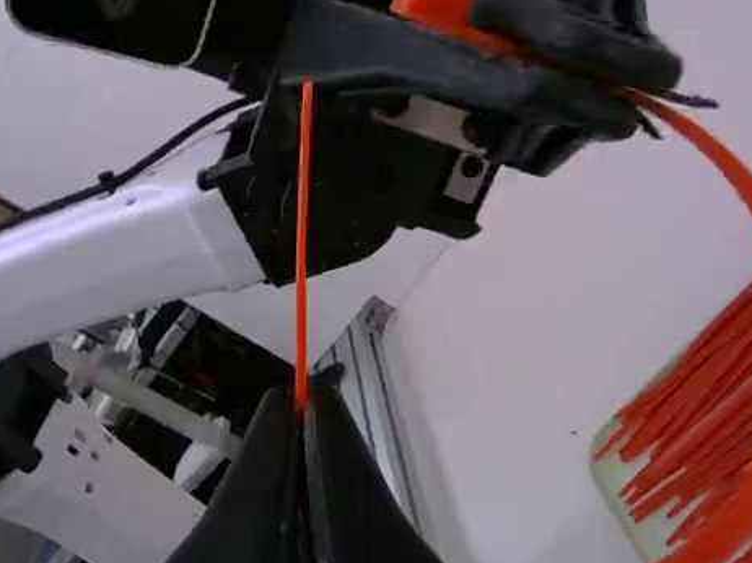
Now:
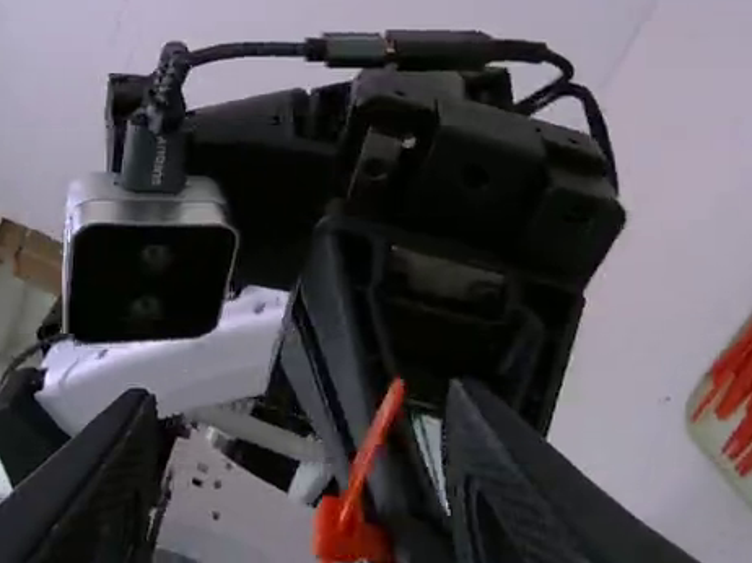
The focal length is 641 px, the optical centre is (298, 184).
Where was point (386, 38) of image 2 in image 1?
moved
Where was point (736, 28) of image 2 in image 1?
[698, 72]
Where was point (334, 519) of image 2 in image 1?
moved
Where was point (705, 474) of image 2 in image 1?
[600, 515]
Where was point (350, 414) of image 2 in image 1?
moved
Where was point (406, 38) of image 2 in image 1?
moved
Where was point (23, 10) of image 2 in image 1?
out of view
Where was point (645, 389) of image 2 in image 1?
[553, 420]
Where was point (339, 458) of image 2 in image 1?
moved
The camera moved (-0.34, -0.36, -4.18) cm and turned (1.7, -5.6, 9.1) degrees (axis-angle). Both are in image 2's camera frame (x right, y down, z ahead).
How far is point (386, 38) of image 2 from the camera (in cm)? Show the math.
Match in image 1: it moved, so can't triangulate
Depth ~ 20.6 cm
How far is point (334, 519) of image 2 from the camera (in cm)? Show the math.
Match in image 1: it moved, so can't triangulate
Depth ~ 11.5 cm
